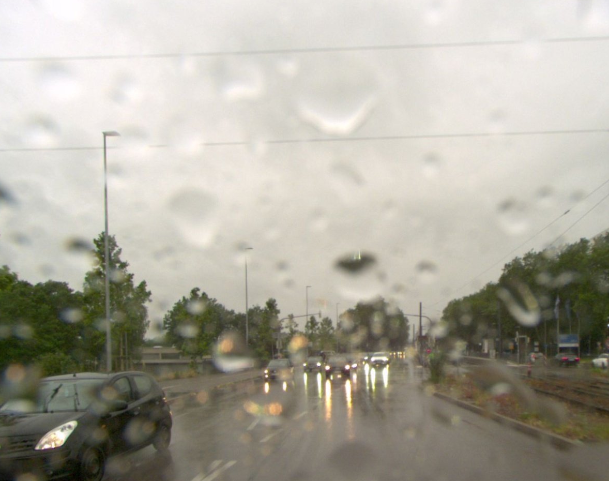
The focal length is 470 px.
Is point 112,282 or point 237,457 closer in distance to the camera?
point 237,457

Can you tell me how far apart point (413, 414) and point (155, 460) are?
6752 millimetres

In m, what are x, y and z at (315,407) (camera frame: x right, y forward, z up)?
(0.34, 14.02, -5.16)

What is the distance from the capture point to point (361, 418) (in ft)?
36.9

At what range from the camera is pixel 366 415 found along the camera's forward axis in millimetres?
11441

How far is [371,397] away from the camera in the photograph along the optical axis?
16.5m

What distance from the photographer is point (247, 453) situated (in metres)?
7.78

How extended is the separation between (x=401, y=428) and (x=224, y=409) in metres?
7.28

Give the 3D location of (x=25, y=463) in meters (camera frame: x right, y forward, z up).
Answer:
(-3.18, 5.42, -2.57)

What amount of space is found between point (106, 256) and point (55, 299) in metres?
43.8

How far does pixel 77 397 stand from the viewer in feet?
25.1

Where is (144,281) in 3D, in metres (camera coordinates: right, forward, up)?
(-8.36, 26.81, -2.40)

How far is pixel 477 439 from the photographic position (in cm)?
773

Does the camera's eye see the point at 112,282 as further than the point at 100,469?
Yes

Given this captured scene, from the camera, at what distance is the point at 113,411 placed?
23.7 ft

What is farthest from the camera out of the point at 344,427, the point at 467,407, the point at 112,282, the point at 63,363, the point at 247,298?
the point at 247,298

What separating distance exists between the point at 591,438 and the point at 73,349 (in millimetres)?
63188

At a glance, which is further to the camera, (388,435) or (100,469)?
(388,435)

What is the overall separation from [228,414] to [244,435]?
3.87m

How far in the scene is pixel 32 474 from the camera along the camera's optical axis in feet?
17.2

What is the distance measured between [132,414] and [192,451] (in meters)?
1.85

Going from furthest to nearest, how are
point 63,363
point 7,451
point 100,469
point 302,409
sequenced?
point 63,363 > point 302,409 > point 100,469 > point 7,451

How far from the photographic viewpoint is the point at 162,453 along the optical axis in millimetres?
7246
